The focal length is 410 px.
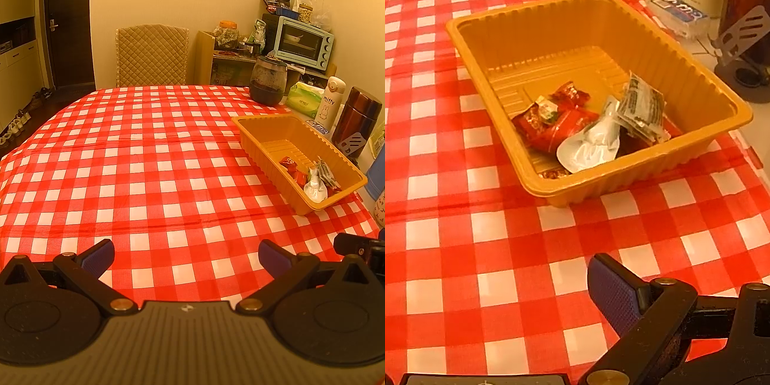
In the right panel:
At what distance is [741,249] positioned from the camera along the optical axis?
1.090ft

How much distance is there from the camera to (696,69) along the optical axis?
1.251 feet

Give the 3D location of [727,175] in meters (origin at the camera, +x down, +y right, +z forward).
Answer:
(-0.014, 0.143, 0.380)

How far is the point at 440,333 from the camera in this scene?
27.3 centimetres

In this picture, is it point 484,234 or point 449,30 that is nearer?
point 484,234

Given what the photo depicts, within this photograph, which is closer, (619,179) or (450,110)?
(619,179)

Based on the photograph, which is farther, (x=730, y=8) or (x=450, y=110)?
(x=730, y=8)

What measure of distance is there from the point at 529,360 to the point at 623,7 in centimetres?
39.1

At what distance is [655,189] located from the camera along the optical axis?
1.203 ft

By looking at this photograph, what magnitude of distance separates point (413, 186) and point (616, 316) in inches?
11.45

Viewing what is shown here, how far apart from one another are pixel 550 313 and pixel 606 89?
0.859 feet

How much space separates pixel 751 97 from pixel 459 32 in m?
0.35

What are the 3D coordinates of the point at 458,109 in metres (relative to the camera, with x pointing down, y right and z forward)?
(-0.088, -0.125, 0.425)

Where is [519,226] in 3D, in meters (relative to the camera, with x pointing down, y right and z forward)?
(0.027, -0.046, 0.335)

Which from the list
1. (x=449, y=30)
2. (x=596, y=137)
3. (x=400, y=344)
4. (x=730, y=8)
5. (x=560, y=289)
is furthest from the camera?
(x=730, y=8)

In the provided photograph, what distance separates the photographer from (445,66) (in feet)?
1.54

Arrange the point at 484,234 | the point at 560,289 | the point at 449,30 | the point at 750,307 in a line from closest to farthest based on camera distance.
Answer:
the point at 750,307 < the point at 560,289 < the point at 484,234 < the point at 449,30

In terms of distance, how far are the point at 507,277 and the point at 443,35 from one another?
377 mm

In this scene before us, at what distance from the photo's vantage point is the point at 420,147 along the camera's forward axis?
0.39m

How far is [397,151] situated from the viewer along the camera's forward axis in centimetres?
38.2

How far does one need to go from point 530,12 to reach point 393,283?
334mm

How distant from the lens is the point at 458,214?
1.106 ft

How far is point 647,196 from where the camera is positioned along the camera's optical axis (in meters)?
0.36
